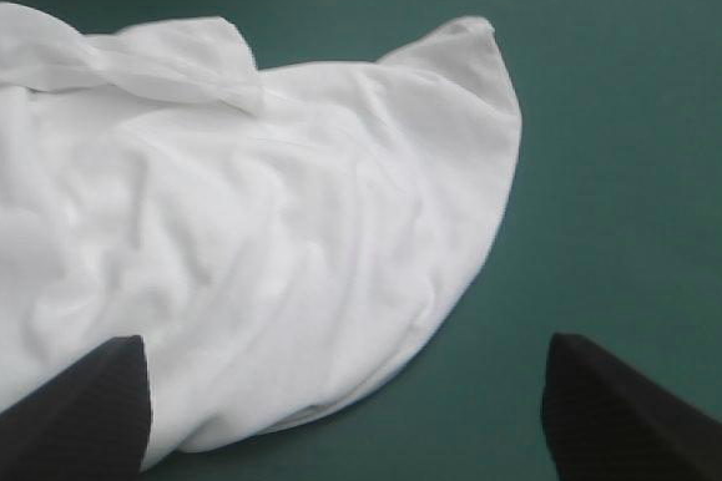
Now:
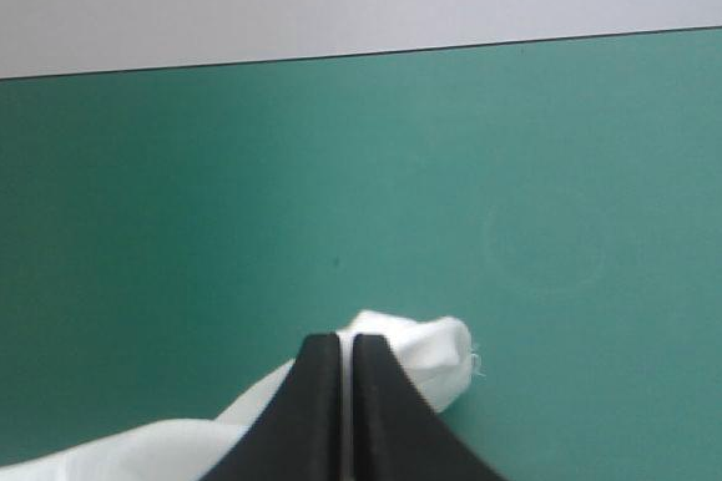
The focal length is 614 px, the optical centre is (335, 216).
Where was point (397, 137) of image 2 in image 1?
out of view
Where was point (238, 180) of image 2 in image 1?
out of view
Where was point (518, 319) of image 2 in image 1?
[508, 15]
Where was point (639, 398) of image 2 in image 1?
[586, 57]
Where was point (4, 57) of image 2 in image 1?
out of view
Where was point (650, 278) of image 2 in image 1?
[597, 0]
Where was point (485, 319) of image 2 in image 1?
[486, 14]
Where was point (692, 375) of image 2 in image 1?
[620, 48]
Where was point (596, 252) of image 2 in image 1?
out of view
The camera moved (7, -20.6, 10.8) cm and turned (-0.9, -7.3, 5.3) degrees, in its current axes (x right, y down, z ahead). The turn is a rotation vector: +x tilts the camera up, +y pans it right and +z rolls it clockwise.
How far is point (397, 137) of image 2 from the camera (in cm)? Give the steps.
Match in image 1: out of view, so can't triangulate
Depth by eye ≈ 35.6 cm
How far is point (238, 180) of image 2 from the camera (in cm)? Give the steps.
Match in image 1: out of view, so can't triangulate
Depth by eye ≈ 35.6 cm
